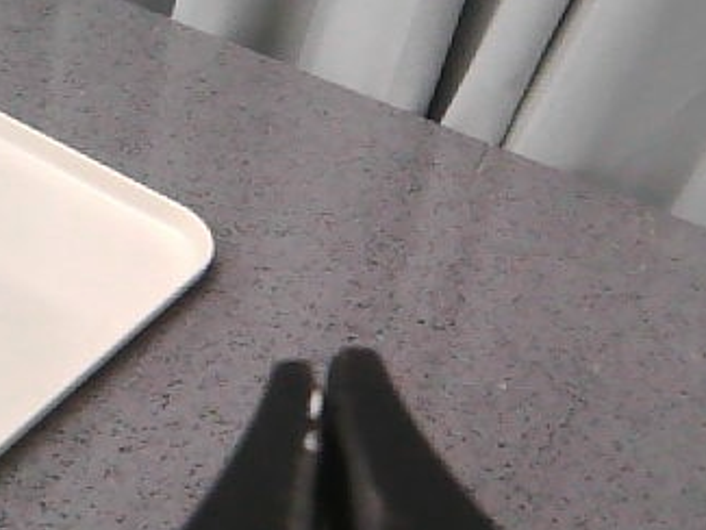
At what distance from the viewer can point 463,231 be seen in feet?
1.94

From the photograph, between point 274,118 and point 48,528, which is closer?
point 48,528

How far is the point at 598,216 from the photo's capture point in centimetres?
64.9

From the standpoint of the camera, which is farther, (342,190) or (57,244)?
(342,190)

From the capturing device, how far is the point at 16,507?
1.204ft

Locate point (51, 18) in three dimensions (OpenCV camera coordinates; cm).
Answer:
(-18.9, -15.4, 65.3)

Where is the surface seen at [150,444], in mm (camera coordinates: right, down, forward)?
(-75, 66, 406)

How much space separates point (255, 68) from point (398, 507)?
615 mm

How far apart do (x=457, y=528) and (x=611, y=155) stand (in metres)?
0.64

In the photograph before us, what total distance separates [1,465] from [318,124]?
320 millimetres

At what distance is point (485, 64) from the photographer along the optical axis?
0.66 m

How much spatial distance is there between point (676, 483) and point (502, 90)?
28.3 cm

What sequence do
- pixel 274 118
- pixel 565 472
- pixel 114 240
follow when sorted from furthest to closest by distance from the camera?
pixel 274 118, pixel 114 240, pixel 565 472

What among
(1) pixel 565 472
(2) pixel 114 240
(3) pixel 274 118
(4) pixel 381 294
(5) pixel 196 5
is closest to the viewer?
(1) pixel 565 472

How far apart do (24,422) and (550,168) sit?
0.40 meters

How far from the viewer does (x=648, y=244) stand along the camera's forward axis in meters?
0.64

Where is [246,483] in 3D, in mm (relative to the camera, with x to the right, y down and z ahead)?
(-9, 17, 88)

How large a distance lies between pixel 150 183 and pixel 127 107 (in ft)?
0.24

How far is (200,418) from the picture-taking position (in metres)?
0.42

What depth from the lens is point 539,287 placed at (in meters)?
0.57

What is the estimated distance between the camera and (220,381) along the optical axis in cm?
44.2

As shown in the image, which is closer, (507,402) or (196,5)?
(507,402)

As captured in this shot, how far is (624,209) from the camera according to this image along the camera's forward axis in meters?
0.66
